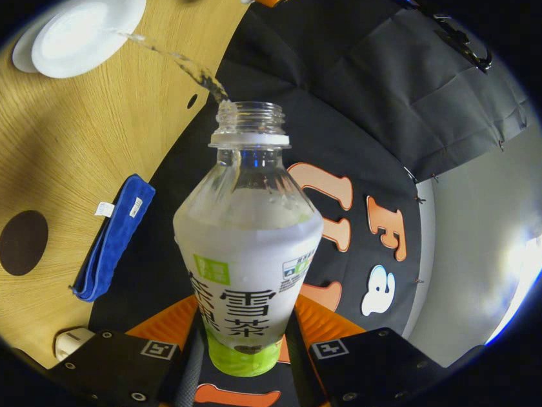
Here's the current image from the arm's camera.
Input: Camera-wise, the spot at pixel x=302, y=159 or the spot at pixel x=259, y=291, which is closer?
Output: the spot at pixel x=259, y=291
Input: Say how far the spot at pixel x=302, y=159 is from the spot at pixel x=101, y=219. (in metres)
Output: ~0.565 m
Input: The spot at pixel x=101, y=219 is how far from the camera in metres?
Output: ~0.295 m
Input: Which one is less deep in the scene, the spot at pixel x=361, y=336 or the spot at pixel x=377, y=227?
Output: the spot at pixel x=361, y=336
Input: closer one? the spot at pixel x=313, y=52 / the spot at pixel x=231, y=245
Output: the spot at pixel x=231, y=245
Input: Using depth, how far is the spot at pixel x=231, y=245 from the spot at pixel x=313, y=52 in metres?
Output: ~0.883 m
Input: Next, the distance between the spot at pixel x=259, y=291 and the spot at pixel x=361, y=336. (in metres)
Output: ~0.055 m
